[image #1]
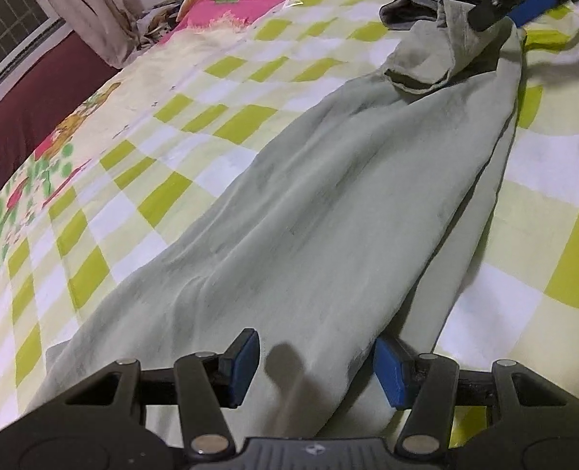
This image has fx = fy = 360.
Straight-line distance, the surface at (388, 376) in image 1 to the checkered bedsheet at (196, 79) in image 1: 56 centimeters.
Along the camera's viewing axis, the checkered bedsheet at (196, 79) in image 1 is 54 centimeters out.
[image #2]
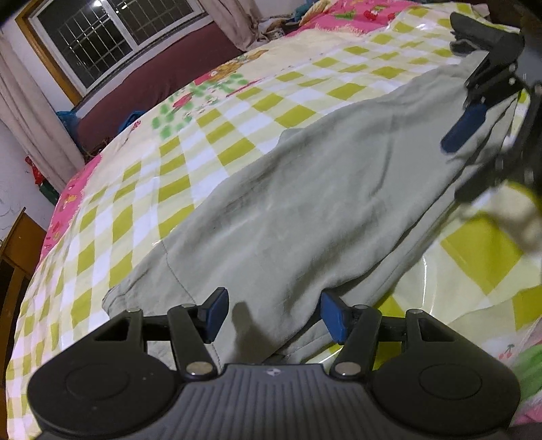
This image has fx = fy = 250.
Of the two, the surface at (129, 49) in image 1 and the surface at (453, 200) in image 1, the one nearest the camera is the surface at (453, 200) in image 1.
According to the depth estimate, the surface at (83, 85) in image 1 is 163 centimeters from the camera.
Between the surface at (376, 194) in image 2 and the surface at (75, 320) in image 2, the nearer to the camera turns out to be the surface at (376, 194) in image 2.
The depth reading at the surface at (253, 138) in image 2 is 38 centimeters.
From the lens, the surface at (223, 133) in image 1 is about 36 centimeters away.
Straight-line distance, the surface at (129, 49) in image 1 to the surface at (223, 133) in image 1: 181 centimeters.
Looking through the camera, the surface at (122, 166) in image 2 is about 59 centimeters away.
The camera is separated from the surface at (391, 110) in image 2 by 26 centimeters.
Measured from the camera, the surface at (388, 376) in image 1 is 12 centimeters away.
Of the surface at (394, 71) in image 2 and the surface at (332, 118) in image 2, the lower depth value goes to the surface at (332, 118) in image 2.
